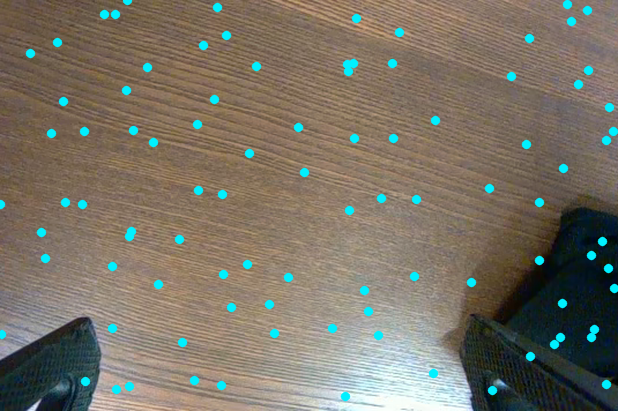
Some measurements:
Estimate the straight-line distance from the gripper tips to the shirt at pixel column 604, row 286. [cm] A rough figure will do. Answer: 30 cm.
